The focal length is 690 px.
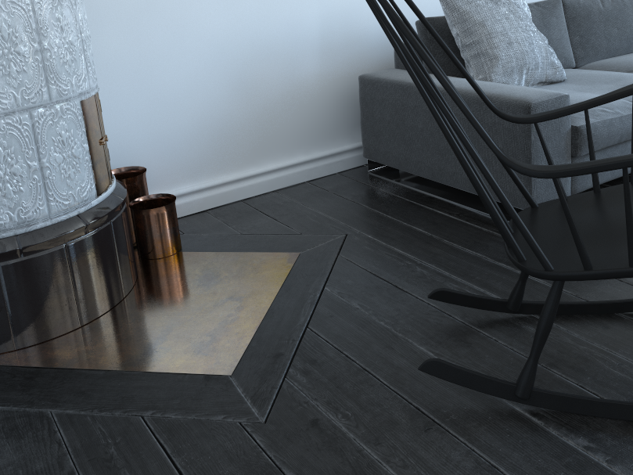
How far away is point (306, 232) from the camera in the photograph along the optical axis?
270 centimetres

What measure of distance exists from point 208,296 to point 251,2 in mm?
1335

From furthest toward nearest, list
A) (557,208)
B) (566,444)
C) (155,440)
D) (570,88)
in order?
(570,88), (557,208), (155,440), (566,444)

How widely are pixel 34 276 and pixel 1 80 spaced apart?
57cm

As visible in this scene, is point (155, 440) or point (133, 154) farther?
point (133, 154)

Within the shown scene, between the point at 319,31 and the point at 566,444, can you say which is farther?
the point at 319,31

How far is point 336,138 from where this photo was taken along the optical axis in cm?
332

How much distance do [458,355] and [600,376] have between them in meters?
0.34

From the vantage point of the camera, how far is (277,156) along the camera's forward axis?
10.4ft

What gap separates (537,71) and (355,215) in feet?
3.38

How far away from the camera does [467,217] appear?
2693 millimetres

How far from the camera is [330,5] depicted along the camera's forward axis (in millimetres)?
3087

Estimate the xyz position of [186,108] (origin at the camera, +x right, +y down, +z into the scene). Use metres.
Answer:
(-0.55, -0.54, 2.87)

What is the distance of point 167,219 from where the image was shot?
8.40 feet

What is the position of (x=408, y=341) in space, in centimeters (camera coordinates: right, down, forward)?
(25, 28, 193)

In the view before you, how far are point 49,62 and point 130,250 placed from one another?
0.71 metres

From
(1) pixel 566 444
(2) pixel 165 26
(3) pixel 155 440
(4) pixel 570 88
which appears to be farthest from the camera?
(4) pixel 570 88

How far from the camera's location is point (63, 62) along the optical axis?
6.49 feet

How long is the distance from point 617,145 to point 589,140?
3.25ft

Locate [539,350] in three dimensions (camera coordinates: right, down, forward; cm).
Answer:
(49, 25, 157)

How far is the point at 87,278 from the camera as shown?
2.16 meters

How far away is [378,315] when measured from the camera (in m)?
2.07

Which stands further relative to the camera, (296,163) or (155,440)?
(296,163)
